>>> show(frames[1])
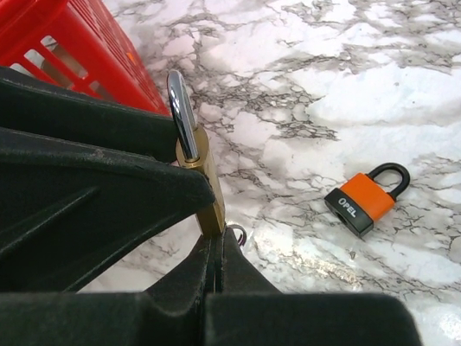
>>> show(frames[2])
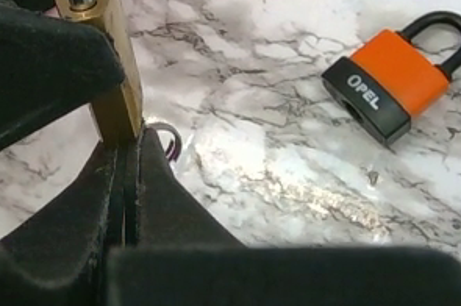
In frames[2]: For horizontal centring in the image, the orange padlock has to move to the left.
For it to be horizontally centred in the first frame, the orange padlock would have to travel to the left.
